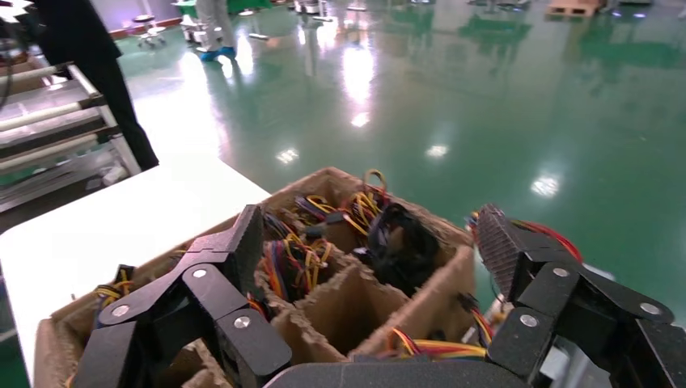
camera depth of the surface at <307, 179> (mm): 536
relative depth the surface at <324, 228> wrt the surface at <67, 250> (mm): -307
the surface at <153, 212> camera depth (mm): 863
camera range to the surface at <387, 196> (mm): 474
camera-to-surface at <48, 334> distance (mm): 343
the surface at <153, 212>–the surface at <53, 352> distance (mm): 583
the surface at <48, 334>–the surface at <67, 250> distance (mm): 548
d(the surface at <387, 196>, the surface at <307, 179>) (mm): 132
